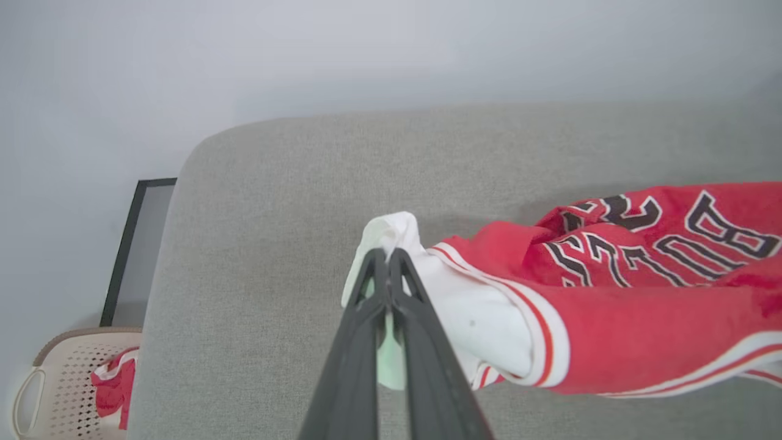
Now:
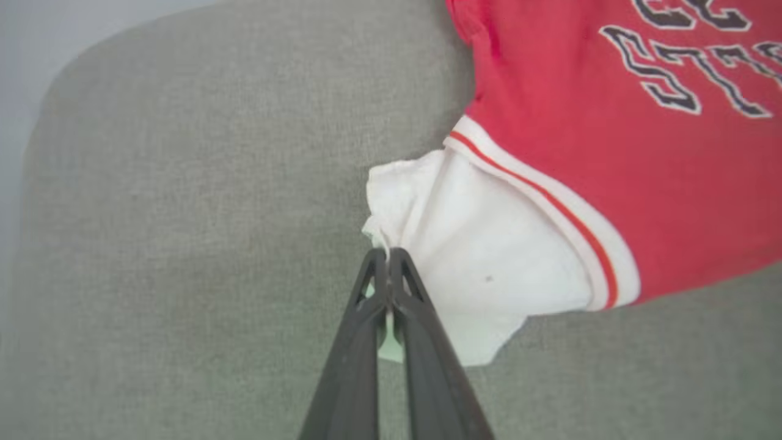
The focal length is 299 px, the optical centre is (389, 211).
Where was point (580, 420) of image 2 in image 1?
[514, 392]
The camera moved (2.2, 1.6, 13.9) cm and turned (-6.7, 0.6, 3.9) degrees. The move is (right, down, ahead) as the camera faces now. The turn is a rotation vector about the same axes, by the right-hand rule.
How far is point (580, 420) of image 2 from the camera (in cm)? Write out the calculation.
In image 1: (514, 392)
Lens distortion: too large to triangulate
Depth: about 15.3 cm
